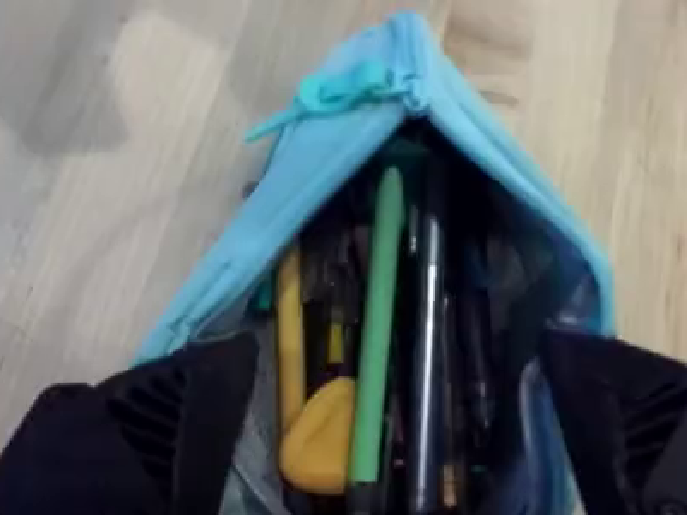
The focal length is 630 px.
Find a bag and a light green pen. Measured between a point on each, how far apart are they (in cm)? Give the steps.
Bag: at (357, 103), depth ≈ 21.1 cm
Light green pen: at (386, 257), depth ≈ 22.4 cm
Difference in the image plane ≈ 5.2 cm
Depth difference = 22.4 - 21.1 = 1.3 cm
Distance = √(difference in the image plane² + depth difference²) = √(5.2² + 1.3²) = 5.4 cm
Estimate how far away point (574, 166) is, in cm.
31.5
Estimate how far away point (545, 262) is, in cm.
21.1
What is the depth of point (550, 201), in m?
0.205
